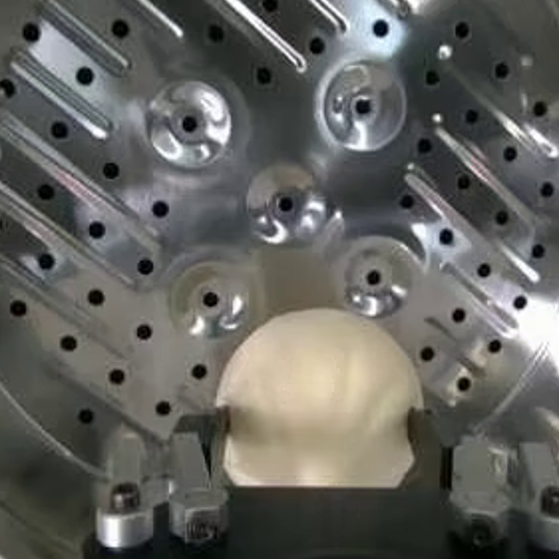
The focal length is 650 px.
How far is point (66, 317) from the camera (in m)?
0.27
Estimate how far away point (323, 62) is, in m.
0.26
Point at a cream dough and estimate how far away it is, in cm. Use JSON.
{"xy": [317, 388], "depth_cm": 23.4}
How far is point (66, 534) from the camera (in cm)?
22.0
